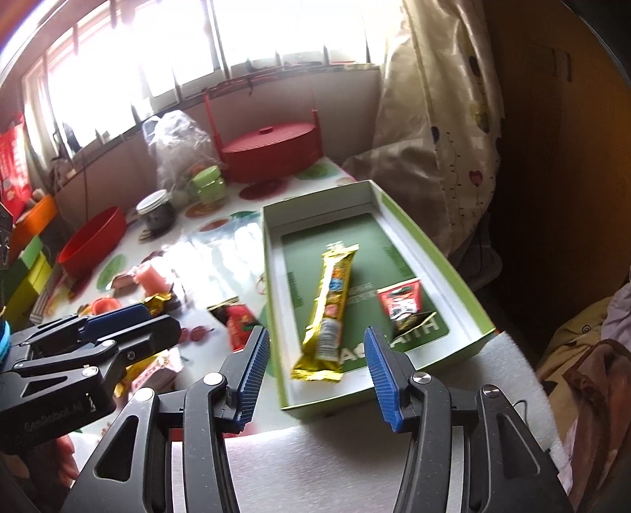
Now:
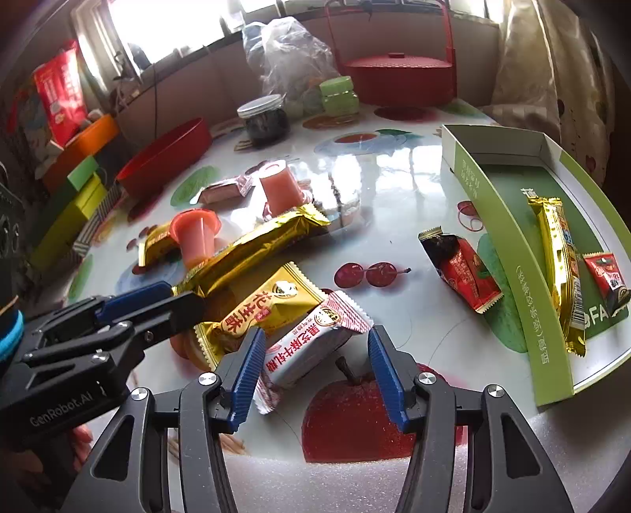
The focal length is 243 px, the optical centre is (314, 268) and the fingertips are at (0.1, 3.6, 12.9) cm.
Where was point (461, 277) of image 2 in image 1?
[230, 331]
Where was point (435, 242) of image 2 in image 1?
[217, 311]
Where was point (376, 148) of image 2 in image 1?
[223, 234]
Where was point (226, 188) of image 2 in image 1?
[127, 277]
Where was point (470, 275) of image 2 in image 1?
[234, 330]
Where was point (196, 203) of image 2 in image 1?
[110, 288]
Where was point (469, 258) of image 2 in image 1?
[237, 318]
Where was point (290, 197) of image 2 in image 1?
[155, 287]
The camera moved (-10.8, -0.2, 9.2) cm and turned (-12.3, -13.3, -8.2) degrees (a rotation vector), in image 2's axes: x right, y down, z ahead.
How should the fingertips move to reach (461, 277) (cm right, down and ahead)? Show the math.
Same point in image 1: (230, 331)
Lens distortion: too large to triangulate
Depth by eye ~ 11.4 cm
Right of the camera ~ 7.9 cm
Down from the camera ~ 0.5 cm
Offset = (right, down, depth) - fingertips = (7.9, 0.5, 11.4) - (0.1, 3.6, 12.9) = (7.8, -3.1, -1.5) cm
Between the fingers? no
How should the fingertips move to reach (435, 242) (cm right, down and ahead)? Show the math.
Same point in image 1: (217, 311)
Lens distortion: too large to triangulate
Depth by eye ~ 12.6 cm
Right of the camera ~ 6.9 cm
Down from the camera ~ -1.5 cm
Offset = (right, down, depth) - fingertips = (6.9, -1.5, 12.6) - (0.1, 3.6, 12.9) = (6.8, -5.1, -0.3) cm
Between the fingers? no
